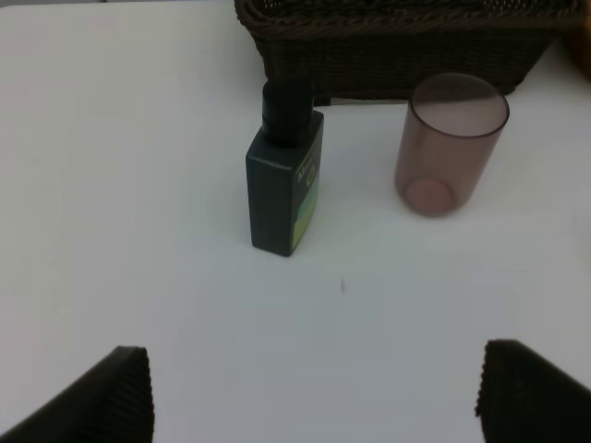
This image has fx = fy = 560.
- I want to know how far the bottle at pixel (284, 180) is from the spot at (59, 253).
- 19.1 centimeters.
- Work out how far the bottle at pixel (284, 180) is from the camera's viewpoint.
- 34.7 centimeters.
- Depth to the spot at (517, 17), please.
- 44.1 centimeters.
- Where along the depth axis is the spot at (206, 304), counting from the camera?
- 39.7 centimeters.
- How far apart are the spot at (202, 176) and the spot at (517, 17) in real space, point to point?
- 28.1 centimeters.
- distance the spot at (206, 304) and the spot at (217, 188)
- 11.0 centimeters.
